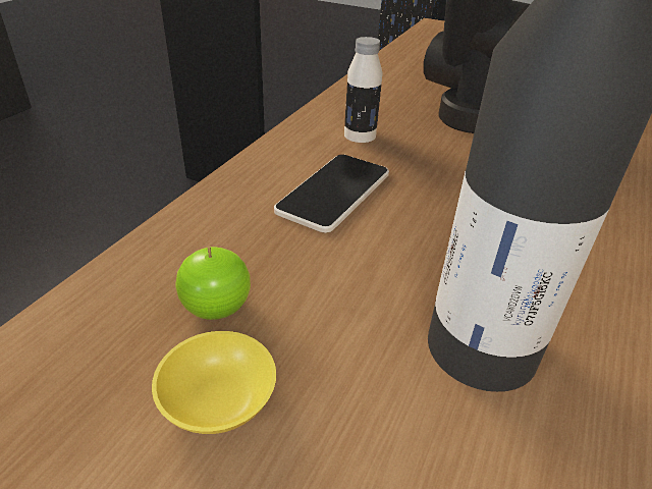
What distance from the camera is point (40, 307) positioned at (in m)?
0.443

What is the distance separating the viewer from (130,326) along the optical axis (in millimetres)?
430

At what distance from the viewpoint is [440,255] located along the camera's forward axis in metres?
0.521

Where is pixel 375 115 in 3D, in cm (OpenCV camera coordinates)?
(6.5, -17.1, 69.2)

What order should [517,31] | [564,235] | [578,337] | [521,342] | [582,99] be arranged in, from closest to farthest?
1. [582,99]
2. [517,31]
3. [564,235]
4. [521,342]
5. [578,337]

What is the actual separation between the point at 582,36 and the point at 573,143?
0.051 m

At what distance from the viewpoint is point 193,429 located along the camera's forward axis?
329 millimetres

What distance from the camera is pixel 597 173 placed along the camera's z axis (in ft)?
0.915

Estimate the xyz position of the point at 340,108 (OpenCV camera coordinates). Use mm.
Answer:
(22, -208, 796)

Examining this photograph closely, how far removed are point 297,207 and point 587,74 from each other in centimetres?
35.2

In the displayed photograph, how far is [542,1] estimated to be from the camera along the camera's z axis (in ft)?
0.866

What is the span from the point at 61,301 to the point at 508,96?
1.287 feet

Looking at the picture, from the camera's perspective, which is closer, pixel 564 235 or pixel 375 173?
pixel 564 235

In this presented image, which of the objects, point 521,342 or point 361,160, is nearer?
point 521,342

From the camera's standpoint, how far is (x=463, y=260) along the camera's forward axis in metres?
0.348

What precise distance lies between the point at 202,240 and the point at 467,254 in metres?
0.284

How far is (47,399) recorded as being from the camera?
1.218 feet

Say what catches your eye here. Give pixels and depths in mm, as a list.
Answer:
- bottle (364, 92): 664 mm
- phone (331, 193): 589 mm
- bowl (214, 382): 384 mm
